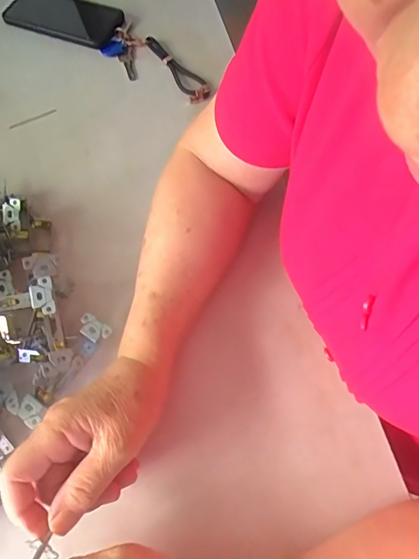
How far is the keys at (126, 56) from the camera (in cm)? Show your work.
Edges: (115, 31), (201, 102)
Real size ~ 15.2 cm
Size in the image = sqrt((201 - 115)**2 + (102 - 31)**2) = 112 px
Focal length ~ 400 px
Distance = focal length * real size / size in the image = 400 * 15.2 / 112 = 54.3 cm
